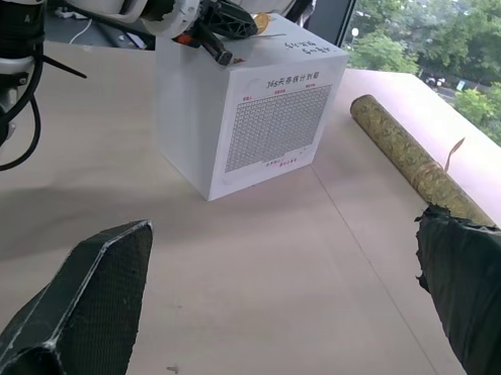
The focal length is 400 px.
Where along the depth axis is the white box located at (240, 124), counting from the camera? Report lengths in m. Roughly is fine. 0.37 m
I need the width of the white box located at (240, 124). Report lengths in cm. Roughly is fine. 20 cm
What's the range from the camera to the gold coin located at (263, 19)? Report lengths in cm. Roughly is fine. 41 cm
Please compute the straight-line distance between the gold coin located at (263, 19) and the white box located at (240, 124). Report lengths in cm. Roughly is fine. 13 cm
